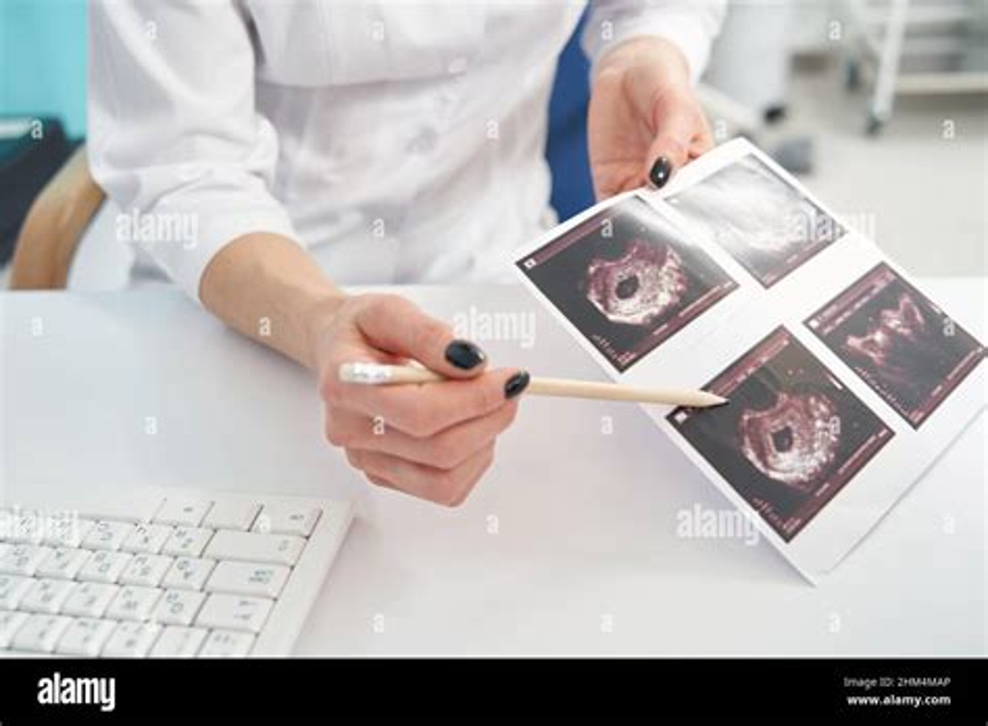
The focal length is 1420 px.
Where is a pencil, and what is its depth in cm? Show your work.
Pixel: (536, 384)
Edges: (340, 372), (724, 401)
Apparent size = √((724 − 340)² + (401 − 372)²) = 385 px
Physical size ≈ 15.6 cm
Distance = focal length × physical size ÷ apparent size = 1420 × 15.6 ÷ 385 = 57.5 cm
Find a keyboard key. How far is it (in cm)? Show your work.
Pixel: (255, 547)
Edges: (209, 545), (301, 549)
Apparent size = √((301 − 209)² + (549 − 545)²) = 92 px
Physical size ≈ 3.9 cm
Distance = focal length × physical size ÷ apparent size = 1420 × 3.9 ÷ 92 = 60.2 cm
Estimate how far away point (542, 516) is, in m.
0.63
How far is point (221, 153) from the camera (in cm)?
75.5
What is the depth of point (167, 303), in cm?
78.7
